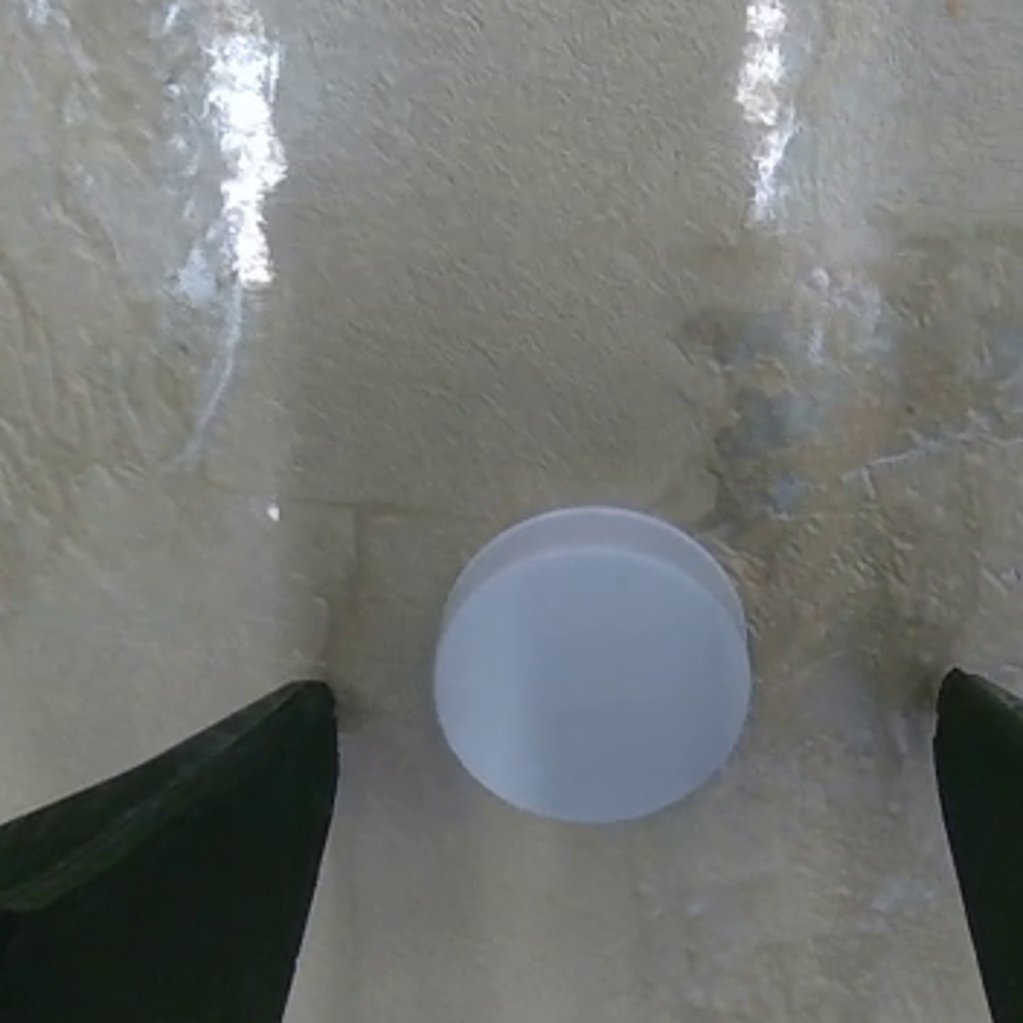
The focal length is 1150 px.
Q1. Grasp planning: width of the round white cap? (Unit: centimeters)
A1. 3.7 centimeters

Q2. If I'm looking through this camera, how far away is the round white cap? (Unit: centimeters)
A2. 13.7 centimeters

